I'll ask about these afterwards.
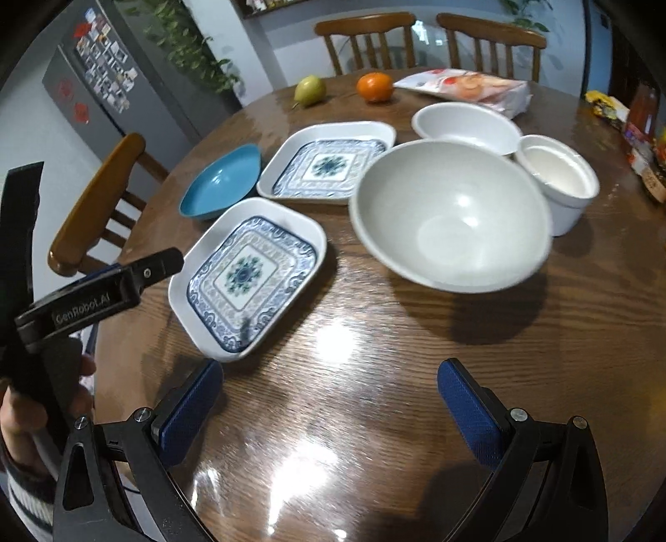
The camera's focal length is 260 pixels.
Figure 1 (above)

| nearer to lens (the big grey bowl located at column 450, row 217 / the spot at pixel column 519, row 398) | the spot at pixel column 519, row 398 |
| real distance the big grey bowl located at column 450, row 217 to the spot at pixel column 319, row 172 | 16.0 cm |
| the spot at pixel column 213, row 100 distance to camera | 98.8 cm |
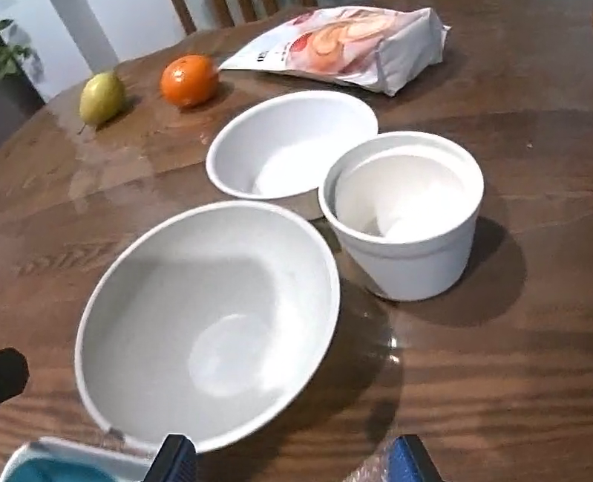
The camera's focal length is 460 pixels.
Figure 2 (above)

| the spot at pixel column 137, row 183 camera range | 40.7 cm |
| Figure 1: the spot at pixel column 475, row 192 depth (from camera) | 18.4 cm |
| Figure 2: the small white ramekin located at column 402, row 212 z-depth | 26.8 cm |
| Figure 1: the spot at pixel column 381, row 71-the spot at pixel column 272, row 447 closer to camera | the spot at pixel column 272, row 447 |
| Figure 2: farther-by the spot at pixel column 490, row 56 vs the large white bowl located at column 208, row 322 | 14.6 cm |
